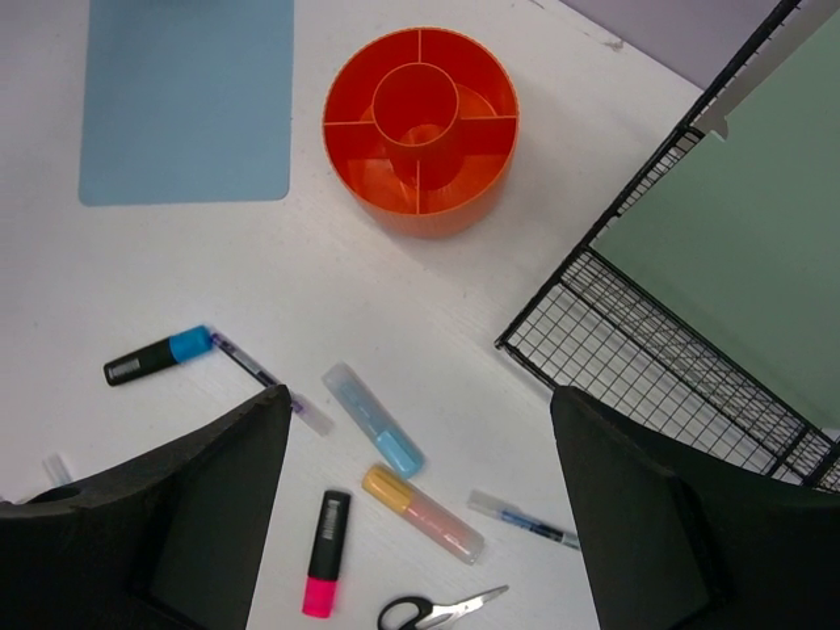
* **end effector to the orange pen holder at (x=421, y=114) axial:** 33.1cm
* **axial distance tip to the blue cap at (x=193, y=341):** 21.7cm
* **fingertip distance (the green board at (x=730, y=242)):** 21.5cm
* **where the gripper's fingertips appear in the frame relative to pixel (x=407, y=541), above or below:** above
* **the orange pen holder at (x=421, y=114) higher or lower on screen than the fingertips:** higher
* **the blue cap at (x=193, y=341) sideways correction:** left by 20.9cm
